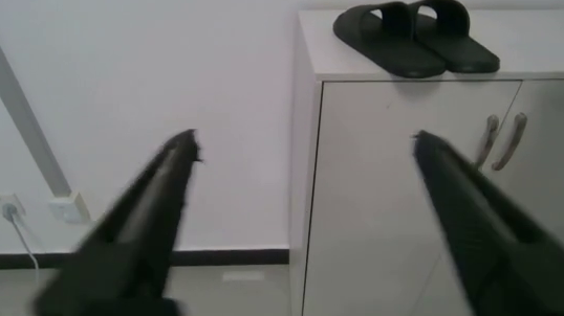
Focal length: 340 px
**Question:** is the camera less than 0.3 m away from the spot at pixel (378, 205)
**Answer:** No.

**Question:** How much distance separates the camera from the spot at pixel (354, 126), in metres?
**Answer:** 0.399 m.

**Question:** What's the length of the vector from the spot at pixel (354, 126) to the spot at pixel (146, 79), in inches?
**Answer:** 16.3 in.

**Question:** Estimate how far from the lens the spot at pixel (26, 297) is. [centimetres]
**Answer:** 84.9 cm.

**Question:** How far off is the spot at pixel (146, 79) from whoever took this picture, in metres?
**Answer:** 0.617 m.

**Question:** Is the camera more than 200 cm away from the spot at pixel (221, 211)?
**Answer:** No.

